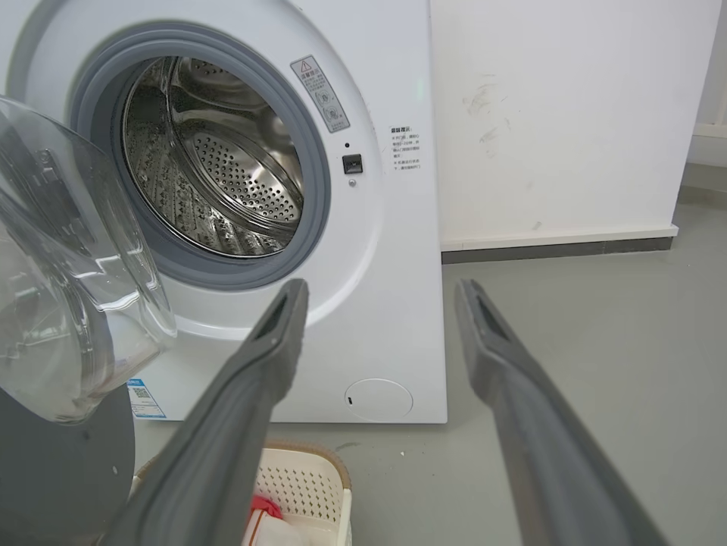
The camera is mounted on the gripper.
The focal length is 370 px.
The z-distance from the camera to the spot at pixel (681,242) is 105.6 cm.
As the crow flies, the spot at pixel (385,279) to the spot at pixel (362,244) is 5.5 cm.
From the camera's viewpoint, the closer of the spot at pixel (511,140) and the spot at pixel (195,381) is the spot at pixel (195,381).
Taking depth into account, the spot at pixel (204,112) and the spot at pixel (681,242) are 132.8 cm apart.
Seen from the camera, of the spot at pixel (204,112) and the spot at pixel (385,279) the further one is the spot at pixel (204,112).
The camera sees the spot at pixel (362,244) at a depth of 49.3 cm.
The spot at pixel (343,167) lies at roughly 44.3 cm from the camera.
